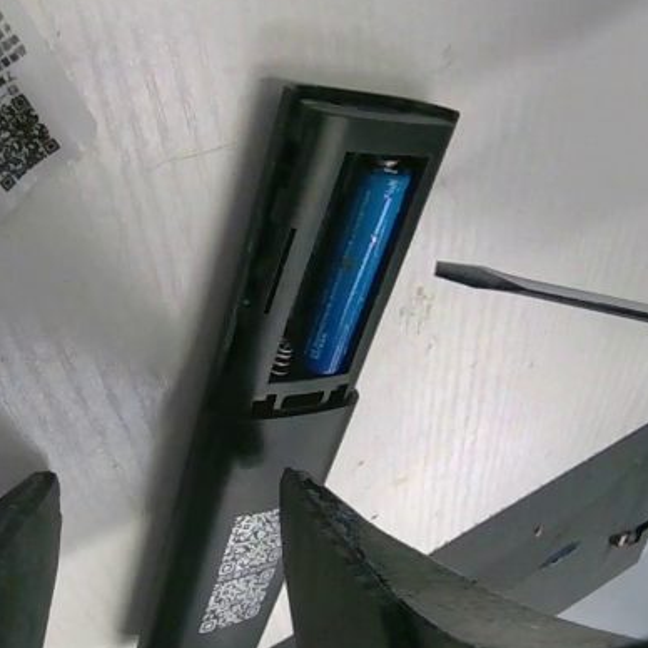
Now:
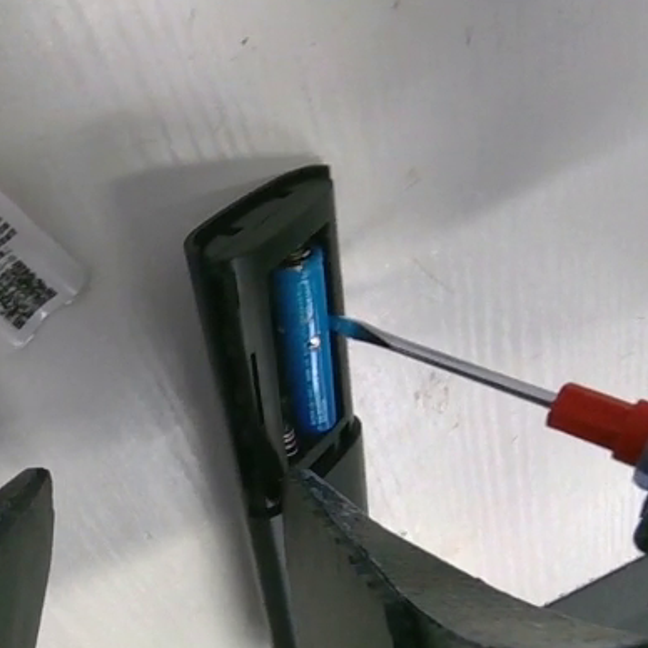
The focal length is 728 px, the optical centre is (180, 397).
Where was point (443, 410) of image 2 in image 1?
[422, 329]
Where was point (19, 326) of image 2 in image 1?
[6, 187]
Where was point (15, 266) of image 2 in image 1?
[15, 102]
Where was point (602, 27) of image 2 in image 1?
out of view
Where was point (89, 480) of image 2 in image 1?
[61, 397]
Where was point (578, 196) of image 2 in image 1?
[583, 106]
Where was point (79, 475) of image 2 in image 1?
[50, 390]
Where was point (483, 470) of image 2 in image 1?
[441, 396]
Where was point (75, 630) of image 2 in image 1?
hidden
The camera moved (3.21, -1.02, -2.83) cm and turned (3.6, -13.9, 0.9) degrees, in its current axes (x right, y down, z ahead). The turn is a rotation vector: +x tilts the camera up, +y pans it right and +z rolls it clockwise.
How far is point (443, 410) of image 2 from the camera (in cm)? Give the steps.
Same point in image 1: (422, 329)
Lens distortion: small
Corrected for the turn = (422, 329) rotated by (-3.6, 13.9, -0.9) degrees = (637, 364)
Shift in x = 637 - 443 = 194 px
Pixels from centre = 637 - 180 = 457 px
Depth = (focal length * move right - pixels from centre * move ahead) / shift = (728 * 3.21 - 457 * (-2.83)) / 194 = (2336.88 - (-1293.31)) / 194 = 3630.19 / 194 = 18.7 cm
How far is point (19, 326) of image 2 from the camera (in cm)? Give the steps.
Same point in image 1: (6, 187)
Lens distortion: small
Corrected for the turn = (6, 187) rotated by (-3.6, 13.9, -0.9) degrees = (184, 242)
Shift in x = 184 - 19 = 165 px
Pixels from centre = 184 - 180 = 4 px
Depth = (focal length * move right - pixels from centre * move ahead) / shift = (728 * 3.21 - 4 * (-2.83)) / 165 = (2336.88 - (-11.32)) / 165 = 2348.2 / 165 = 14.2 cm
